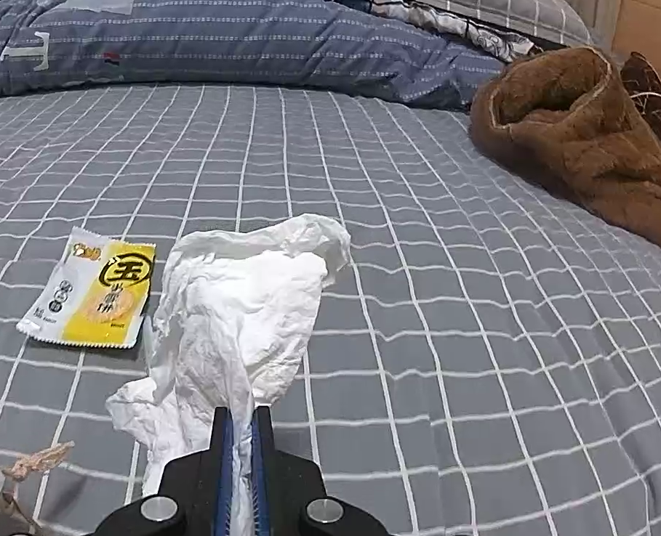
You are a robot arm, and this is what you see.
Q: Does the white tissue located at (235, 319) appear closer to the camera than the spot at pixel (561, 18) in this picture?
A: Yes
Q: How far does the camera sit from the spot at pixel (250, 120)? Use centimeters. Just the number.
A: 67.7
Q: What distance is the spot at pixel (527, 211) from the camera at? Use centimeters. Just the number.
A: 52.9
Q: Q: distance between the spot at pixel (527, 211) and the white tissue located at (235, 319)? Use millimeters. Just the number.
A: 497
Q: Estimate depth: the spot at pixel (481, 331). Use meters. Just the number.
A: 0.340
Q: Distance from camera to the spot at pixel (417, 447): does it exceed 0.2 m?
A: Yes
